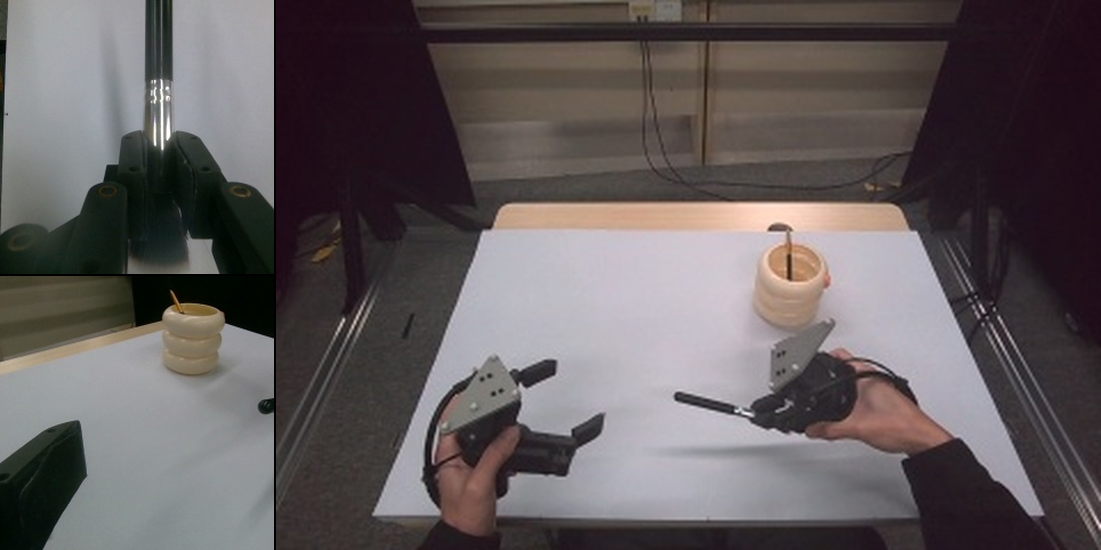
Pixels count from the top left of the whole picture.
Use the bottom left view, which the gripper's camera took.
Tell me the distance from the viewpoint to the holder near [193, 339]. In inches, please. 15.0 in
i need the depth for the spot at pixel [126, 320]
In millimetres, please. 1866 mm
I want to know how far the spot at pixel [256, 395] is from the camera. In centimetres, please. 36.5 cm
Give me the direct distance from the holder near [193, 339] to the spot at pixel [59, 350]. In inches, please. 12.4 in
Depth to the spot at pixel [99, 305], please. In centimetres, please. 169.0 cm
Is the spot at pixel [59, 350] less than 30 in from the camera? yes
